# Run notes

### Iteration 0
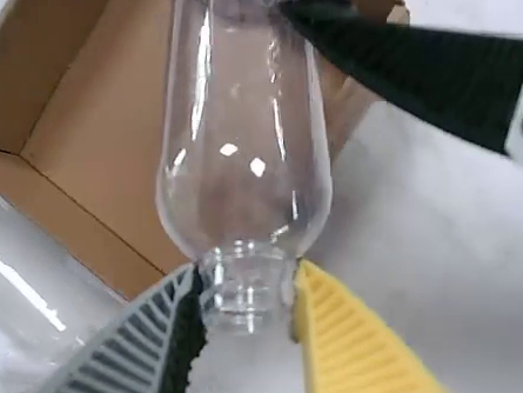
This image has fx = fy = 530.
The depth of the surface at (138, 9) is 294 mm.
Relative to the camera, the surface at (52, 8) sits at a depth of 262 mm.
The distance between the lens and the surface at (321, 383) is 89 mm.

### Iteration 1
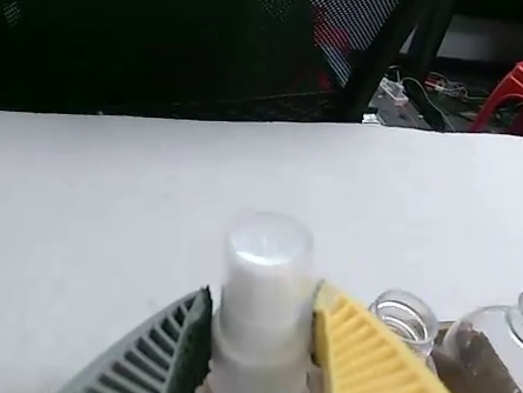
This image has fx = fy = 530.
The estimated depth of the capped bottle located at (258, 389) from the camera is 126 mm.
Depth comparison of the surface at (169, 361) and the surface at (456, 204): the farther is the surface at (456, 204).
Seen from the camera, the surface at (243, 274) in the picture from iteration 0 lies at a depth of 111 mm.
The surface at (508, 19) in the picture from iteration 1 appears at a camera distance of 2119 mm.
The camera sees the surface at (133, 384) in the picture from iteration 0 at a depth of 86 mm.
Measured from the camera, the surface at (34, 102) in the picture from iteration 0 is 286 mm away.
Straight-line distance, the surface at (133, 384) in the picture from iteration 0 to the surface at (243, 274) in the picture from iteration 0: 33 mm.
